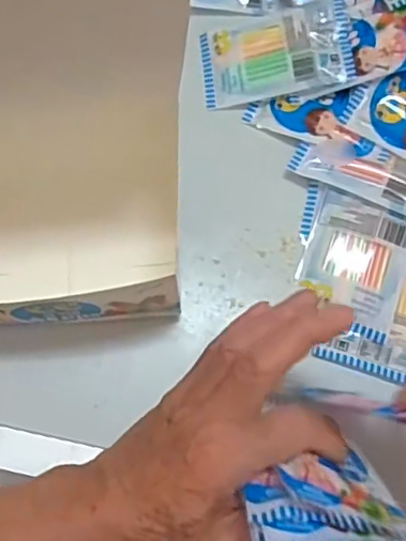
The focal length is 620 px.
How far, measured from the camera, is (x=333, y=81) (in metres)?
0.424

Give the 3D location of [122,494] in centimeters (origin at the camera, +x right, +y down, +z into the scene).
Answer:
(-4.0, 11.2, 31.1)

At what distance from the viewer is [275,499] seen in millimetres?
288

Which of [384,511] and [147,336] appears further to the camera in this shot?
[147,336]

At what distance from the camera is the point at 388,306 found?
0.400 m

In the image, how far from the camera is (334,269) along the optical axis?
15.87 inches

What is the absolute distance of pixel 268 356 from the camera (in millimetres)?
301

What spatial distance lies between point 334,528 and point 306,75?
289mm

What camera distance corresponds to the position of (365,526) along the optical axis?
28.6 centimetres

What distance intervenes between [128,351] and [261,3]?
11.06 inches

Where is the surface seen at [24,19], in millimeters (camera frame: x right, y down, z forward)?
(-77, -108, 259)

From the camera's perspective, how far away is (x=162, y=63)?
30.1 centimetres

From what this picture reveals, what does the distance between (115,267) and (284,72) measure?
0.596 ft

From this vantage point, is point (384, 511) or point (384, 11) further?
point (384, 11)

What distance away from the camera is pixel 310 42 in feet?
1.409

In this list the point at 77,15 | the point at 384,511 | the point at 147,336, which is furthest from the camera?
the point at 147,336

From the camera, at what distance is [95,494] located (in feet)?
1.035

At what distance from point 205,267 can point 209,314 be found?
0.032 metres

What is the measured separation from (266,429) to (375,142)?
0.718ft

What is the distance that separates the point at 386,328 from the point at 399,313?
1.4cm

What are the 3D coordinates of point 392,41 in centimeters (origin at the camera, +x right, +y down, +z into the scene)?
(12.5, -15.3, 41.5)

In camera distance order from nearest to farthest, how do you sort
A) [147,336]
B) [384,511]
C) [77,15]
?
[77,15], [384,511], [147,336]
